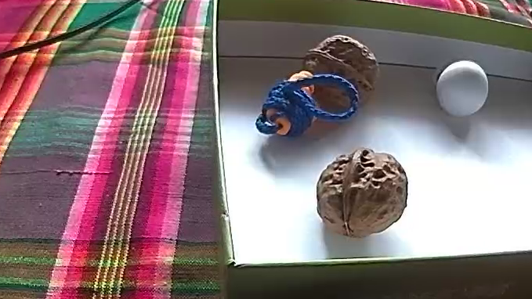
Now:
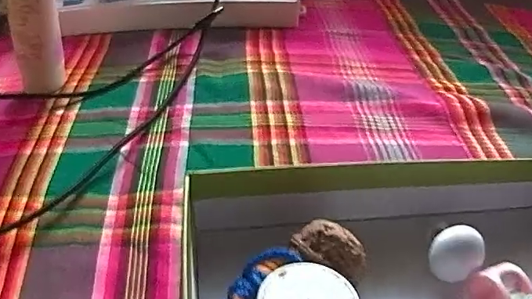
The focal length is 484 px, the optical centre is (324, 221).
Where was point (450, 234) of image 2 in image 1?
[457, 66]
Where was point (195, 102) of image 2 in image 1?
out of view
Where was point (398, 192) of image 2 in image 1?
[407, 36]
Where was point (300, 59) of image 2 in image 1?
out of view
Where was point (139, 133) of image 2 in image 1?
out of view
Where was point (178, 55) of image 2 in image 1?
out of view
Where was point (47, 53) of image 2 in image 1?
out of view
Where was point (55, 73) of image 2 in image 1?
out of view
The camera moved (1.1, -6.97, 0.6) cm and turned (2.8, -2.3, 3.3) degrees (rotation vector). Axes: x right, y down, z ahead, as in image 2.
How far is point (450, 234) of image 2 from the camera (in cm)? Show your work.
Match in image 1: (457, 66)
Lens distortion: too large to triangulate
Depth by eye ≈ 19.9 cm
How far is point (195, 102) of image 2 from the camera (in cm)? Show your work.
Match in image 1: out of view, so can't triangulate
Depth by eye ≈ 28.8 cm
